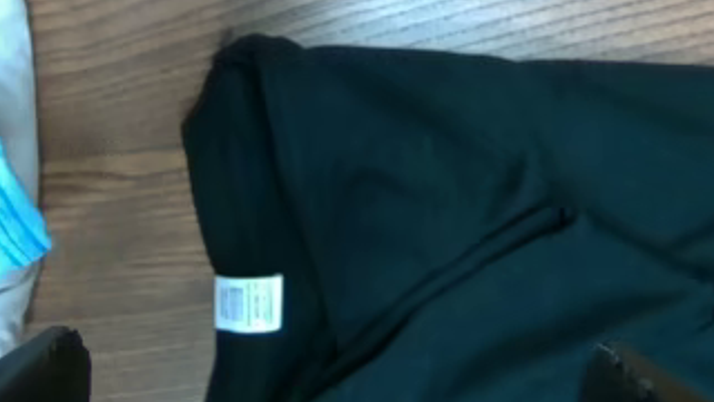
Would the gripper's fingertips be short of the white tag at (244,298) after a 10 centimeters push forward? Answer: Yes.
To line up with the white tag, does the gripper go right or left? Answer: Left.
